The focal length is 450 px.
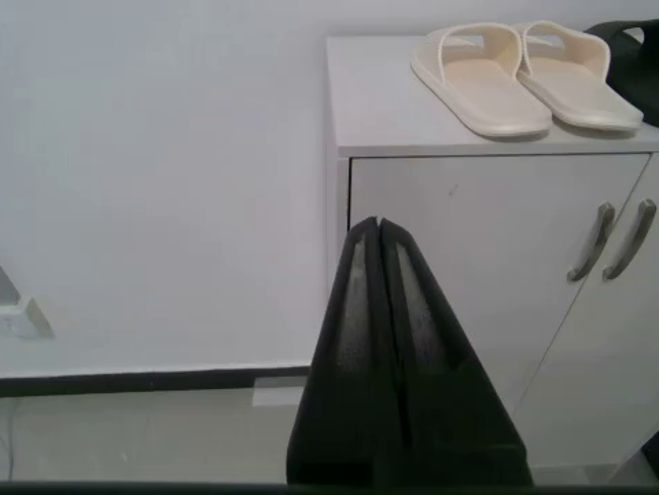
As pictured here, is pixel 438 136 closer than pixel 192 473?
Yes

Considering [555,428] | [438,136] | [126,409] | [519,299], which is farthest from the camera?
[126,409]

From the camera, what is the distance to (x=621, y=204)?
0.324 meters

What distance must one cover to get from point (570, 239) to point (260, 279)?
43.3 centimetres

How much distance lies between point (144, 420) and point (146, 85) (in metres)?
0.575

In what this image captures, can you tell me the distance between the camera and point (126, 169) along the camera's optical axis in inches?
21.16

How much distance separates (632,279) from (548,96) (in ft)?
0.615

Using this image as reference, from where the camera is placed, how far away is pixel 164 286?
0.659 m

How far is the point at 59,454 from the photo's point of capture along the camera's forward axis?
29.26 inches

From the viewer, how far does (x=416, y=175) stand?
290 millimetres

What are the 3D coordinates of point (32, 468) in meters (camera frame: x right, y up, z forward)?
(-0.486, -0.361, 0.731)

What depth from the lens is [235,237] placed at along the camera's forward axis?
0.609 meters

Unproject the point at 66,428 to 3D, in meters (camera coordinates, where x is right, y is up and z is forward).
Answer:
(-0.452, -0.311, 0.770)

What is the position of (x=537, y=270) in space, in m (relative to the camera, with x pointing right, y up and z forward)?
(0.171, -0.019, 0.363)

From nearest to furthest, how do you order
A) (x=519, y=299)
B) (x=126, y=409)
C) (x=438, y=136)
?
1. (x=438, y=136)
2. (x=519, y=299)
3. (x=126, y=409)

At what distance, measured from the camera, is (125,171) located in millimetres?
539

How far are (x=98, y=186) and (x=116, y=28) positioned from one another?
19.0 centimetres

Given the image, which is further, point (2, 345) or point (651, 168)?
point (2, 345)

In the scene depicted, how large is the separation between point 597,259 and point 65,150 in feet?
1.836

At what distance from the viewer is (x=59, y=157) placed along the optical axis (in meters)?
0.523

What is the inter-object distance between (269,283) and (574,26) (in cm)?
49.6

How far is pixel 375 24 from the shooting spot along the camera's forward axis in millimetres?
458

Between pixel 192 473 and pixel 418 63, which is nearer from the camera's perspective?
pixel 418 63
